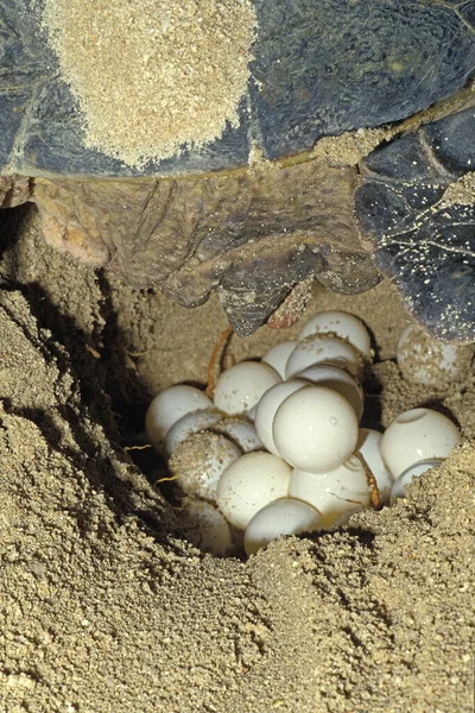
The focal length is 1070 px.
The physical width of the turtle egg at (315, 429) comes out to 4.5 centimeters.
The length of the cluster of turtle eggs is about 17.4 centimeters.
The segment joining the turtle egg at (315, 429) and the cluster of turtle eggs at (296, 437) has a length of 1.1 centimeters.
